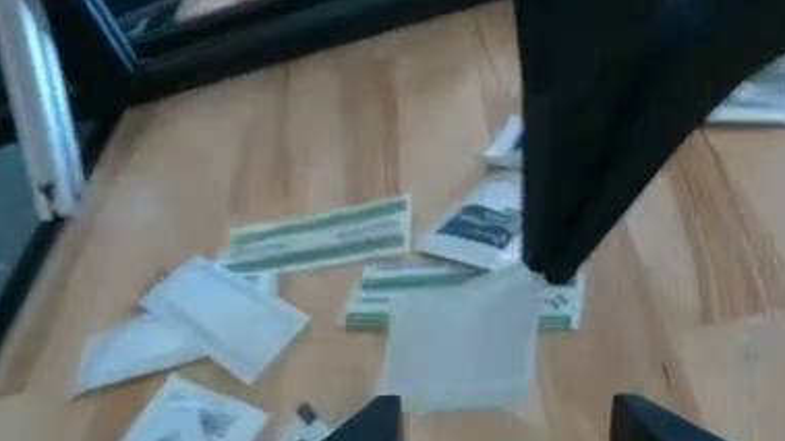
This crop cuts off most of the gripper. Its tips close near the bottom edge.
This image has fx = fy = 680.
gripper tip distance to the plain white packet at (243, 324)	18.2 cm
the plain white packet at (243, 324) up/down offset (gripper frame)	down: 4.0 cm
